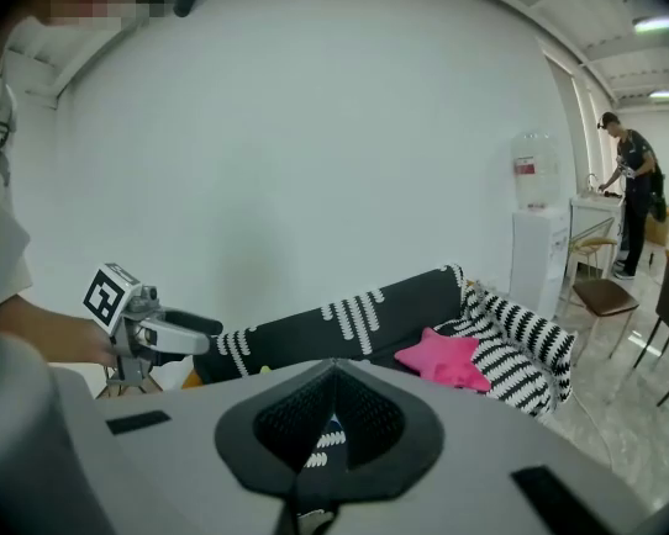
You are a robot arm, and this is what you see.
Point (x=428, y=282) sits 90.2 centimeters from the camera.
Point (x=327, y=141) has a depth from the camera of 71.9 centimeters.
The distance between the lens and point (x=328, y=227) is 82.2 centimeters.
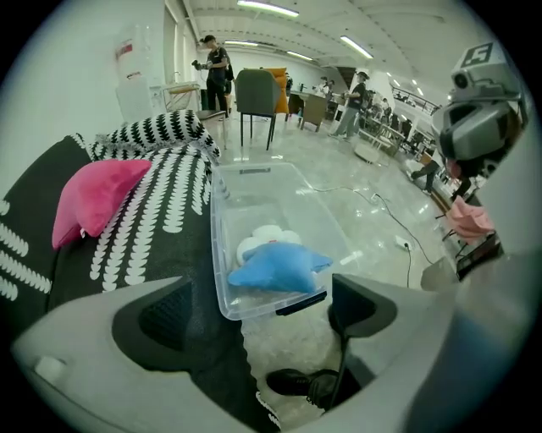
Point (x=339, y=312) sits 8.2 centimeters from the camera.
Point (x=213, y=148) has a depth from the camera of 57.1 centimeters.
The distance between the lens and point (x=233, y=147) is 135.1 centimeters.
